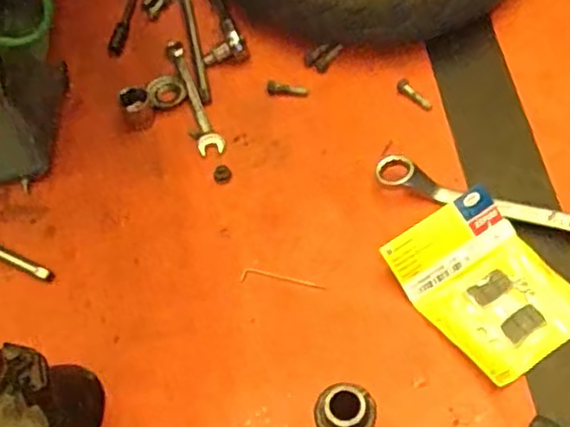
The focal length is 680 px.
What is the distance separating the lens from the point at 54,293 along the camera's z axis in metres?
0.795

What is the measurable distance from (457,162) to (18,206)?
54.3 cm

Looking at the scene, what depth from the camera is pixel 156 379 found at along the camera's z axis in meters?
0.723

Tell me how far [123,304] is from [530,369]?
0.449 metres

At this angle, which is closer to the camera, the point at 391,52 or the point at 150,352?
the point at 150,352

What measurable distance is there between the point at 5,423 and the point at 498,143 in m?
0.670

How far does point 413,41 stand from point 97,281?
540mm

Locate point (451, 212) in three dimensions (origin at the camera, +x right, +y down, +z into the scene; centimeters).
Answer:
(18.8, -0.1, 76.1)

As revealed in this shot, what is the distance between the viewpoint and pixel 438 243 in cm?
74.6

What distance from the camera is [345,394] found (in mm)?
534

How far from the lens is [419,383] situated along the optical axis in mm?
683

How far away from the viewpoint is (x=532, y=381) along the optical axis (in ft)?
2.202

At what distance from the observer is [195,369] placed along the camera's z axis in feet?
2.379

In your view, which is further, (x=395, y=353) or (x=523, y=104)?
(x=523, y=104)

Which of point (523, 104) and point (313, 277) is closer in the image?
point (313, 277)

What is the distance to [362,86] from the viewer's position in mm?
921

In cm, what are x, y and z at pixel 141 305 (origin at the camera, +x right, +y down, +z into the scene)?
(-16.2, 10.5, 77.0)

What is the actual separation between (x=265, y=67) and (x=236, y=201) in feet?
0.732

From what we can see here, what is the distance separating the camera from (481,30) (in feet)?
3.205

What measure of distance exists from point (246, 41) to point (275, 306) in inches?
15.63

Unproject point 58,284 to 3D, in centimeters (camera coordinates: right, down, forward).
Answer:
(-26.3, 8.4, 80.0)

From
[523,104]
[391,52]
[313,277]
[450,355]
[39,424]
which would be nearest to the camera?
[39,424]

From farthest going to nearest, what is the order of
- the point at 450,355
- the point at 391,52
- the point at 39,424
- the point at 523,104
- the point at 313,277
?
the point at 391,52
the point at 523,104
the point at 313,277
the point at 450,355
the point at 39,424
